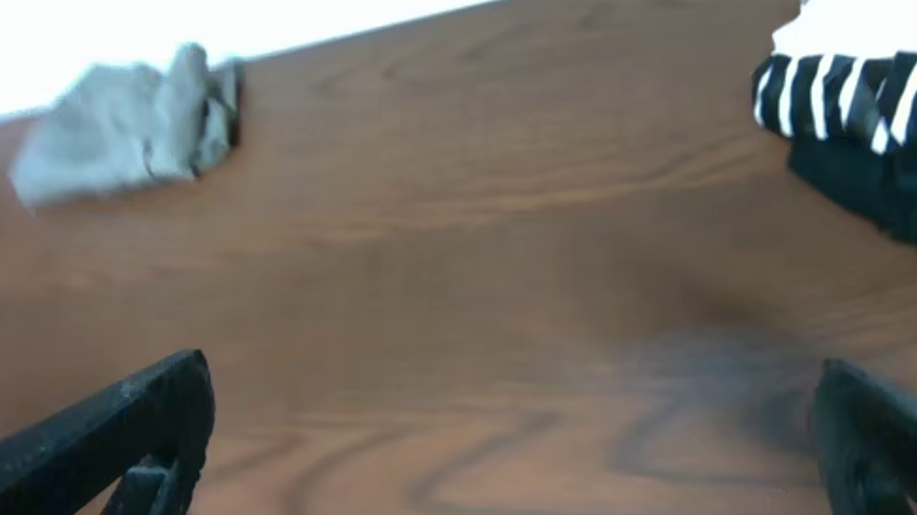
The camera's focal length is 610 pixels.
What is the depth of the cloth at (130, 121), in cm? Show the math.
Actual size ≈ 25.4 cm
Opposite edges: (26, 140), (237, 103)
Size in pixels = √((237 − 26)² + (140 − 103)²) = 214 px
Distance from the camera = focal length × actual size ÷ size in pixels = 610 × 25.4 ÷ 214 = 72.4 cm
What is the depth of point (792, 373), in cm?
39.9
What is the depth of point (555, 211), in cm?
53.7
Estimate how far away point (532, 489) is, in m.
0.395
